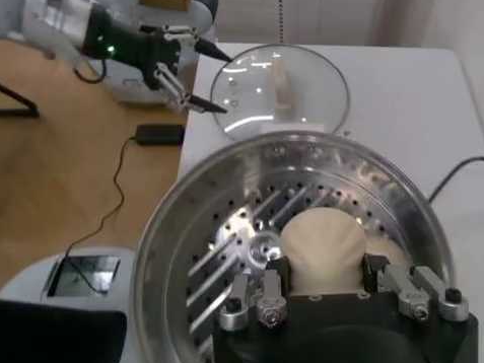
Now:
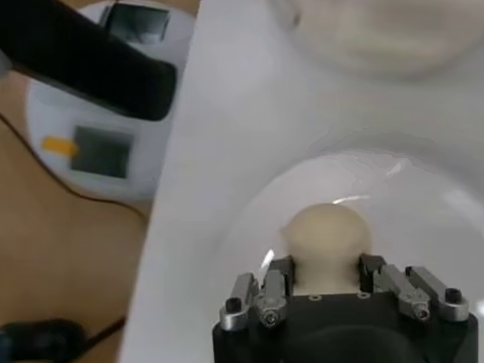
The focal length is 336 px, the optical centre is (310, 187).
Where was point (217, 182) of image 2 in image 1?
out of view
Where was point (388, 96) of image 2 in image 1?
out of view
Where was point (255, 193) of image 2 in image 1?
out of view
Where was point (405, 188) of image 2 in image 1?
out of view
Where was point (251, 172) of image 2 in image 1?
out of view
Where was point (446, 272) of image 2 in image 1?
out of view
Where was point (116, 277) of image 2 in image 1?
out of view
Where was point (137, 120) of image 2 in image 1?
out of view
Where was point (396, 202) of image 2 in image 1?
out of view
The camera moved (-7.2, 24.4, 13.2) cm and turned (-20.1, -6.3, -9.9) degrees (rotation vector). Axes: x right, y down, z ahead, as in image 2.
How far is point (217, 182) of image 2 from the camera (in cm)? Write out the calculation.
Match in image 1: out of view, so can't triangulate
Depth by eye: about 36.4 cm
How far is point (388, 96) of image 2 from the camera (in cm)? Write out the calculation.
Match in image 1: out of view, so can't triangulate
Depth by eye: about 38.7 cm
